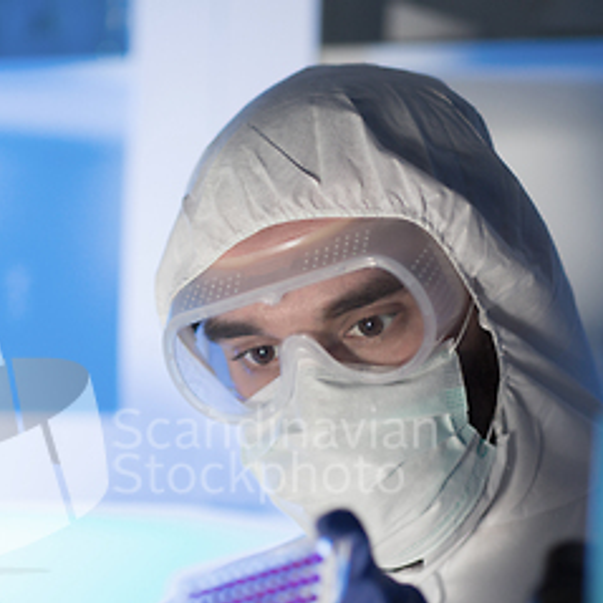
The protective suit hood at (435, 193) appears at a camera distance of 30.4 inches.
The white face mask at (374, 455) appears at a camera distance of 30.5 inches.
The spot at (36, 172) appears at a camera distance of 41.1 inches.
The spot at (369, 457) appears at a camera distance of 30.6 inches.
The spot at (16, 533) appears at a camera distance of 39.4 inches.
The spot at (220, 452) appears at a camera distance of 40.1 inches.
